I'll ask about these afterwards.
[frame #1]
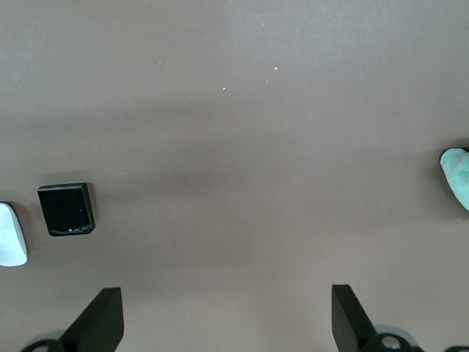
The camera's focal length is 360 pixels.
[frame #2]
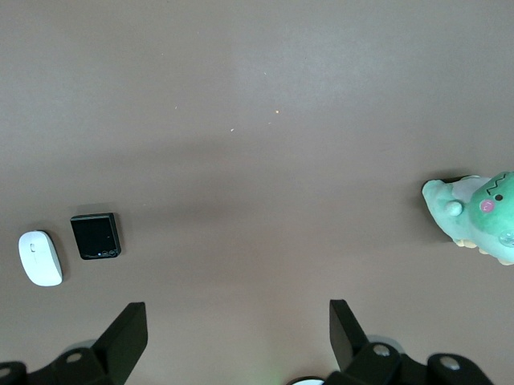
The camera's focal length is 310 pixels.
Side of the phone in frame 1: left.
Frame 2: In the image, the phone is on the left.
